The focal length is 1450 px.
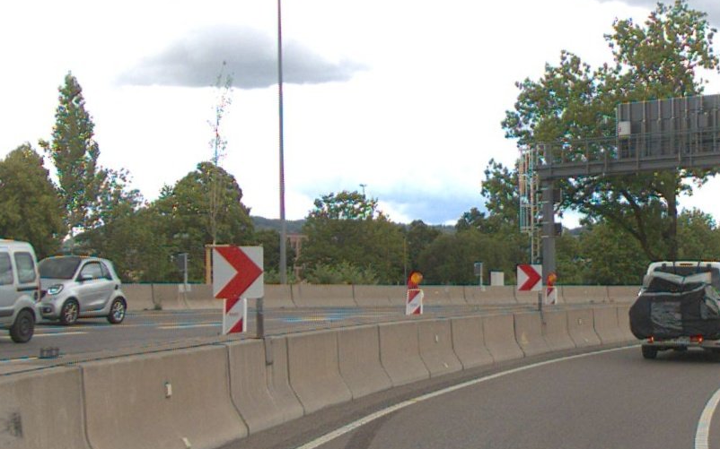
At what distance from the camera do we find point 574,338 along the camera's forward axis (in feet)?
101

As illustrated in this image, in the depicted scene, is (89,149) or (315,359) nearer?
(315,359)

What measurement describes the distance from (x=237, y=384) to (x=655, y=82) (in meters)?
63.3

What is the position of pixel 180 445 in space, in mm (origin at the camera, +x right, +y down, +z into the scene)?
(-1405, 1664, 11527)

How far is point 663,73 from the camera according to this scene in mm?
75233

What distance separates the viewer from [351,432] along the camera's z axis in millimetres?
14083

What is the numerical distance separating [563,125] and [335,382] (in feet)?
196

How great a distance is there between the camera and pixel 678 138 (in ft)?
198

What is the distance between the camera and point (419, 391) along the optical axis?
61.6 feet

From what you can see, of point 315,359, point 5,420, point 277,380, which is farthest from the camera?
point 315,359

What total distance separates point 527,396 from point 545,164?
57.6 meters

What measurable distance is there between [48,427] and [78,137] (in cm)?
3523

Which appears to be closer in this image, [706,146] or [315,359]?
[315,359]

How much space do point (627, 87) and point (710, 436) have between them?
60200mm

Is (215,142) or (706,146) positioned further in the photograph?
(706,146)

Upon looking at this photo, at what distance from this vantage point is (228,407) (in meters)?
13.2

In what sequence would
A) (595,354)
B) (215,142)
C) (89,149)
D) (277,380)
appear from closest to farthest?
(277,380)
(595,354)
(89,149)
(215,142)

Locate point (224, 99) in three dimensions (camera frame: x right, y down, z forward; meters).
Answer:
(-4.44, -3.93, 48.99)

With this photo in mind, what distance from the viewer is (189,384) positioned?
481 inches

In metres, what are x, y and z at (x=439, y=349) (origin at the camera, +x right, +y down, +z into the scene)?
(1.23, 1.85, 22.34)

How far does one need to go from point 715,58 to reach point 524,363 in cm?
5568

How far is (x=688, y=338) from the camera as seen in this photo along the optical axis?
84.4 ft

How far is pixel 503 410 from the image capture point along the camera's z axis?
54.5ft
